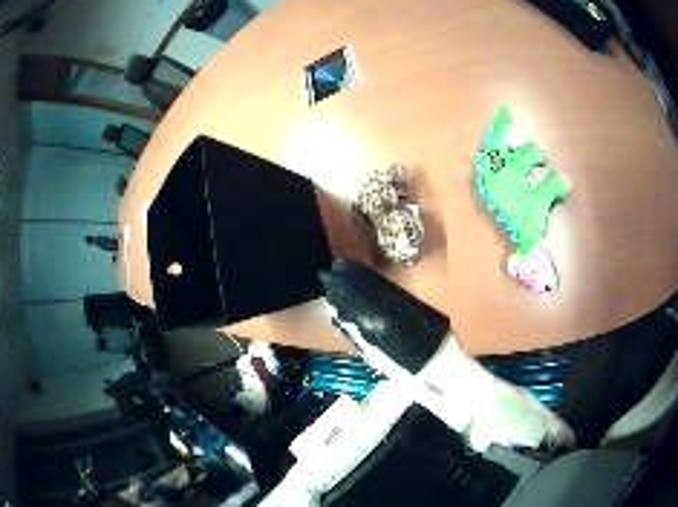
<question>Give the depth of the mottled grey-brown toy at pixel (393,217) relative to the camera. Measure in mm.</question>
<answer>333 mm</answer>
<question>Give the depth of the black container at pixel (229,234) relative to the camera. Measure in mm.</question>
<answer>245 mm</answer>
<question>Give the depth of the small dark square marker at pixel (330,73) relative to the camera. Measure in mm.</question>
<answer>466 mm</answer>
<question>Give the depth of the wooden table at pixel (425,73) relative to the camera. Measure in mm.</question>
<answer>361 mm</answer>
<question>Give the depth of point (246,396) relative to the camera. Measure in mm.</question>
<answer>1188 mm</answer>
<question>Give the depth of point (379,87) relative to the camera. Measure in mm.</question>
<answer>410 mm</answer>
